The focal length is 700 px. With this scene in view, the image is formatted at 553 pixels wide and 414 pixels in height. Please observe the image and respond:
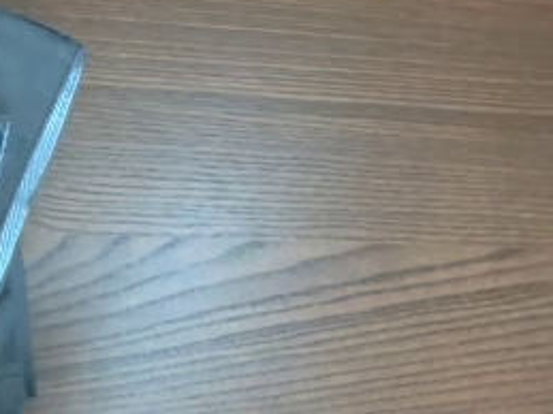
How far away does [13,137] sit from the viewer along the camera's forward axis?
0.29 metres

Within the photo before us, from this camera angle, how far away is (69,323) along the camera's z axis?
1.254 ft

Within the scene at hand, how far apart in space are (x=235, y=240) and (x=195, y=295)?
1.68 inches

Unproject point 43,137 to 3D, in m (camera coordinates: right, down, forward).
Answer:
(-0.104, -0.031, 0.301)

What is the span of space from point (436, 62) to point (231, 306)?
0.22 meters

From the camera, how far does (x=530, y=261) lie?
49.8 cm

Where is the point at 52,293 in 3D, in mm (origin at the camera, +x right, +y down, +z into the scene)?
(-128, 49, 381)

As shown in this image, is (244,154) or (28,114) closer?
(28,114)

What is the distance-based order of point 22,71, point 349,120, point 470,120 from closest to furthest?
1. point 22,71
2. point 349,120
3. point 470,120

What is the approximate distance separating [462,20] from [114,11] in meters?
0.24

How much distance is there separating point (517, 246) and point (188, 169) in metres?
0.24

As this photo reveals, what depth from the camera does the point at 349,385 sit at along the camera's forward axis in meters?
0.44

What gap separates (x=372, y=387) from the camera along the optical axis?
0.44 meters

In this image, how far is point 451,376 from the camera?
1.518ft

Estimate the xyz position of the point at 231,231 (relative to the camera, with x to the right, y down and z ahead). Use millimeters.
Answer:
(-29, 15, 425)

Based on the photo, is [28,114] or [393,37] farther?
[393,37]

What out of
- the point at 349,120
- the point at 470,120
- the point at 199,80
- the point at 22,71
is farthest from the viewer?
the point at 470,120

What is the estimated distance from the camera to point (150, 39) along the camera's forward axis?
0.43 meters

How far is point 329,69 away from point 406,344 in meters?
0.19

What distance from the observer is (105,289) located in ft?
1.29

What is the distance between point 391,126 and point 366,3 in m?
0.09

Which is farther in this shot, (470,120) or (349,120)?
(470,120)

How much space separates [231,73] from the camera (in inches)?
17.37
